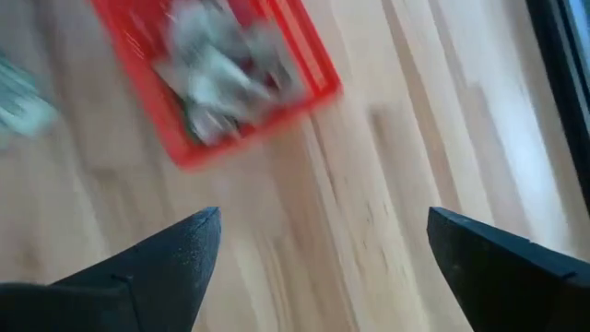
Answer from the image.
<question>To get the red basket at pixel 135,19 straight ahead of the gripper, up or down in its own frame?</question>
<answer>Up</answer>
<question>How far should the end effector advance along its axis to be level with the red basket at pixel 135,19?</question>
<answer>About 6.0 inches</answer>
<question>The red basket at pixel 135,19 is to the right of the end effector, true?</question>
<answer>No</answer>
